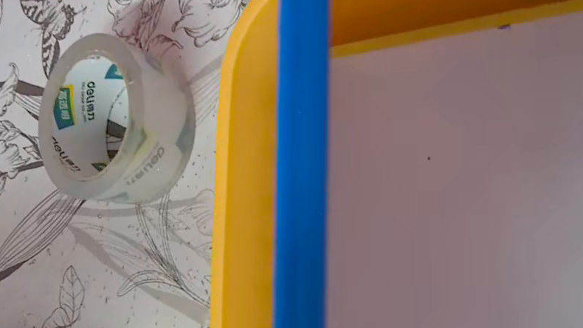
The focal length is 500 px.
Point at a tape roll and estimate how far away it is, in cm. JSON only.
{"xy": [124, 170], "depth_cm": 31.1}
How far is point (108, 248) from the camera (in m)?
0.379
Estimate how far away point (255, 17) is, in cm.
24.1
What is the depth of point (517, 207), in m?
0.214
